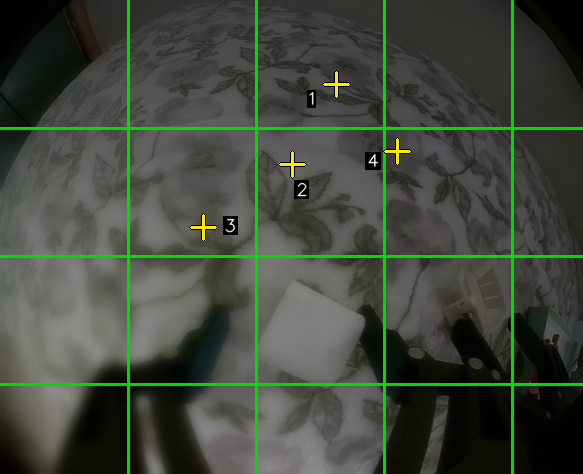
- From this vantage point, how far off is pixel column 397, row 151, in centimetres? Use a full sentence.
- The range from the camera to pixel column 397, row 151 is 14.6 cm.
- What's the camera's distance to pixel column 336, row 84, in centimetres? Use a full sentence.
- The scene depth at pixel column 336, row 84 is 16.3 cm.
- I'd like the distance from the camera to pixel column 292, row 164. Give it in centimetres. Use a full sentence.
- The z-distance from the camera to pixel column 292, row 164 is 13.9 cm.
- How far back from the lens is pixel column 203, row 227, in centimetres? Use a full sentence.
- Measured from the camera, pixel column 203, row 227 is 12.8 cm away.
